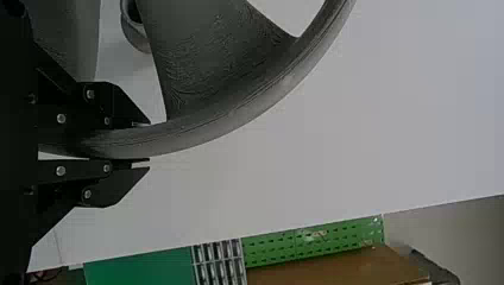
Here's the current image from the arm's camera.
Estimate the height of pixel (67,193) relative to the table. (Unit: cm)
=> 26.0
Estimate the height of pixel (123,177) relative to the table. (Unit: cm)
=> 23.9
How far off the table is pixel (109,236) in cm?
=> 0.0
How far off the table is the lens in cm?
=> 36.7
